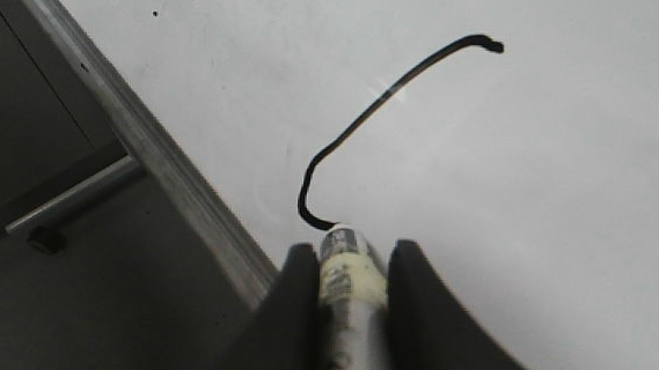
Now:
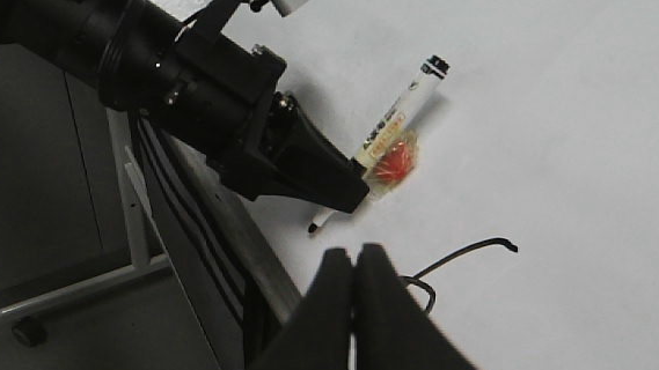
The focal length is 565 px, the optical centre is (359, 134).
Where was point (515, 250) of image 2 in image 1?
[500, 49]
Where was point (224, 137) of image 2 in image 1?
moved
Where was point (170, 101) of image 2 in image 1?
moved
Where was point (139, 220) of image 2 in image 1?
hidden
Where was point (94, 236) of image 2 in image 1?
[75, 136]
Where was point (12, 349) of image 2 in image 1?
[36, 260]
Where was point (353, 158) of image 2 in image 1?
moved
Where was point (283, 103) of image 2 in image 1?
moved
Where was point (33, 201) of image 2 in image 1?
out of view
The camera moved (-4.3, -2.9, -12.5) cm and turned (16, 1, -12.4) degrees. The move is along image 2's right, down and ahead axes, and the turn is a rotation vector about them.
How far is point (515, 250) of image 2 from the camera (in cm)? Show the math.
In image 1: (500, 49)
Lens distortion: small
Without the rotation = (500, 49) rotated by (-16, -1, 12.4) degrees = (488, 238)
Disparity in x = 488 - 515 = -27 px
Pixels from centre = 488 - 359 = 129 px
Depth = (focal length × move right - pixels from centre × move ahead) / disparity = (565 × (-4.3) - 129 × (-12.5)) / (-27) = (-2429.5 - (-1612.5)) / (-27) = -817 / (-27) = 30.3 cm
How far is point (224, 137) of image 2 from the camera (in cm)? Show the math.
In image 1: it moved, so can't triangulate
Estimated depth ≈ 31.2 cm
